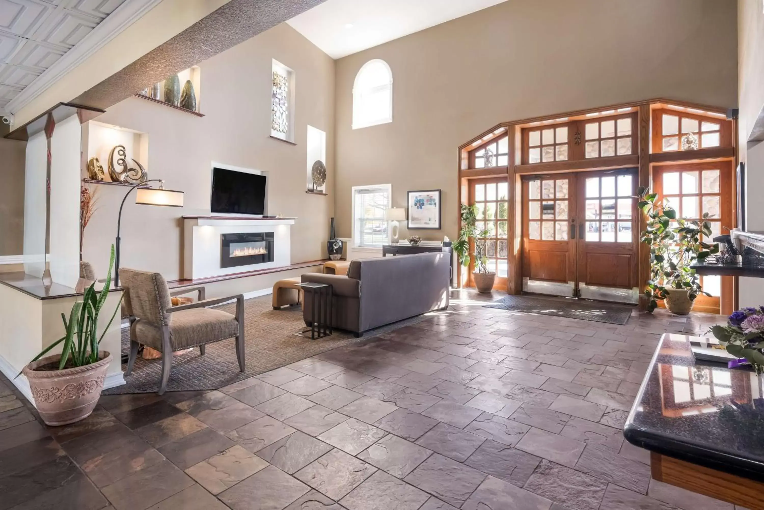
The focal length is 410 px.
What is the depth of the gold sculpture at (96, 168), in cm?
478.1
